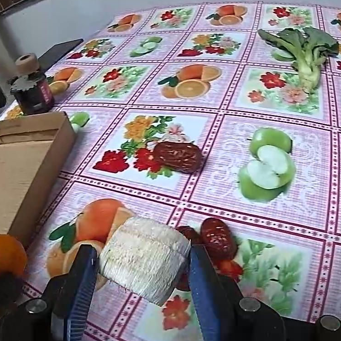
Query: How broad is the white chunk @ (143, 260), in cm?
Result: 3.3 cm
